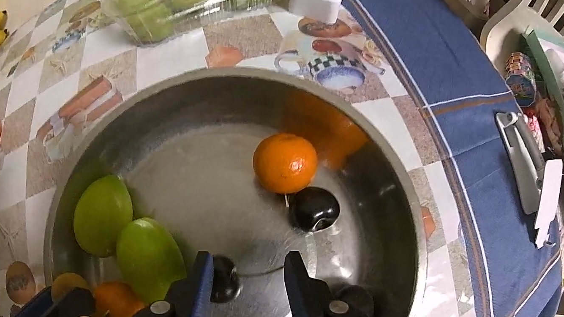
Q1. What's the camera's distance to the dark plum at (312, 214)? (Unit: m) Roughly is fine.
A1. Close to 0.14 metres.

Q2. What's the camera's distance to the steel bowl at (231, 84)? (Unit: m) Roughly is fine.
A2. Close to 0.16 metres.

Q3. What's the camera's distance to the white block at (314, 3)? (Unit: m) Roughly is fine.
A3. Close to 0.19 metres.

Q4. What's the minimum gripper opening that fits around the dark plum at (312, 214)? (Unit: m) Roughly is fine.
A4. Just about 0.03 metres.

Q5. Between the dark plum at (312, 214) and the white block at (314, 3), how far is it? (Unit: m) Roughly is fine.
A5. 0.20 metres

